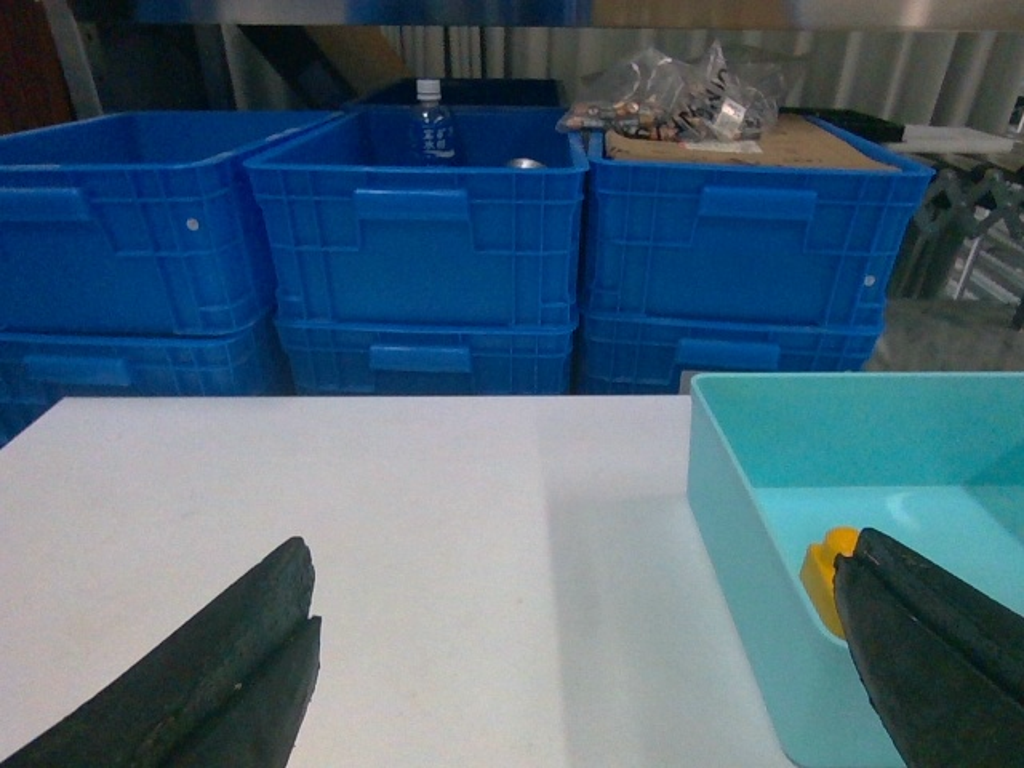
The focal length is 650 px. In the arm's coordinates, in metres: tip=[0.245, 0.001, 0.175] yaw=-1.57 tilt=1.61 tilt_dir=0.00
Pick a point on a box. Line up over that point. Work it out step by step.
Box: pixel (744, 560)
Spot straight below the gripper: below the picture
Error right in the picture ≈ 0.112 m
Error up in the picture ≈ 0.197 m
Picture right, in the arm's axes = (cos(yaw), sin(yaw)) = (cos(-1.57), sin(-1.57)) = (0.001, -1.000)
Picture up, in the arm's axes = (-sin(yaw), cos(yaw)) = (1.000, 0.001)
Move = error right × picture right + error up × picture up = 0.112 × (0.001, -1.000) + 0.197 × (1.000, 0.001) = (0.197, -0.112) m
Target = tip + move = (0.245, 0.001) + (0.197, -0.112) = (0.442, -0.111) m
Length of the move = √(0.197² + (-0.112)²) = 0.227 m
Already lined up (within 0.02 m)? 0.227 ≥ 0.02, so no
